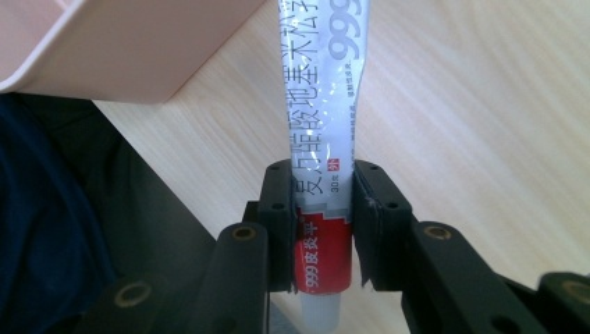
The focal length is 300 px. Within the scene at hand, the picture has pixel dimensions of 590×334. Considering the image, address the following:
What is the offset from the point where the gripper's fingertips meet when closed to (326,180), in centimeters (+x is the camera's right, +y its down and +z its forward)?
(0.1, -0.2, -2.1)

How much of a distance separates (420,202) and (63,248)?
0.351 meters

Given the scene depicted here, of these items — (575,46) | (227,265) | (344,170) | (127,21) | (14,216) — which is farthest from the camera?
(14,216)

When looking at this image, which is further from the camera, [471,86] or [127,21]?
[471,86]

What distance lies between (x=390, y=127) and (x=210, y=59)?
15.1 cm

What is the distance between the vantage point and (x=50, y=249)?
1.006 feet

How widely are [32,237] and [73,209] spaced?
4.4 cm

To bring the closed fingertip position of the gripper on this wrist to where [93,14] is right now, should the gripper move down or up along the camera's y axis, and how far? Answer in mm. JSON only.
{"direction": "up", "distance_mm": 68}

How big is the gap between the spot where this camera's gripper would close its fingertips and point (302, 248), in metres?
0.025

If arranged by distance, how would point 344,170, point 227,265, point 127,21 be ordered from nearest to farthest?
point 227,265 → point 344,170 → point 127,21

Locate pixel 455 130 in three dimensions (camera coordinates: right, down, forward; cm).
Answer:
(12.2, -2.8, 22.8)

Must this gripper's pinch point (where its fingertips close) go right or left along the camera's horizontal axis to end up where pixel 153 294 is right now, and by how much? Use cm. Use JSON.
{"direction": "left", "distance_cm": 3.5}

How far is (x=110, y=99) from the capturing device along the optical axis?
7.28 inches

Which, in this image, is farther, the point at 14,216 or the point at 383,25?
the point at 14,216

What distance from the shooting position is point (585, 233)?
227 millimetres

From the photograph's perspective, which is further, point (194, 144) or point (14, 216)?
point (14, 216)

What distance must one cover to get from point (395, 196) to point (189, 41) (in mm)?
175

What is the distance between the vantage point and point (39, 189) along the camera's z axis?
0.299m

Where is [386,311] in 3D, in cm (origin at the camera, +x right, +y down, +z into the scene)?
(7.8, 12.3, 25.7)

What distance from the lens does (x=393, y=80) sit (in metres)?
0.228

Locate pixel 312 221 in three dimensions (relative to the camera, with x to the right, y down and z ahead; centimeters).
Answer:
(0.6, 1.7, 9.5)

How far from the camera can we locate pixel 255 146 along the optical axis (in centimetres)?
24.6

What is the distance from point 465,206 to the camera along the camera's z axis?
23.5cm

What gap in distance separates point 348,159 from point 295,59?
3.3cm

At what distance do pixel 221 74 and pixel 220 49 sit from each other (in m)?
0.019

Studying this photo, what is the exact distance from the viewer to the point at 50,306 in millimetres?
322

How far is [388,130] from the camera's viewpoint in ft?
0.766
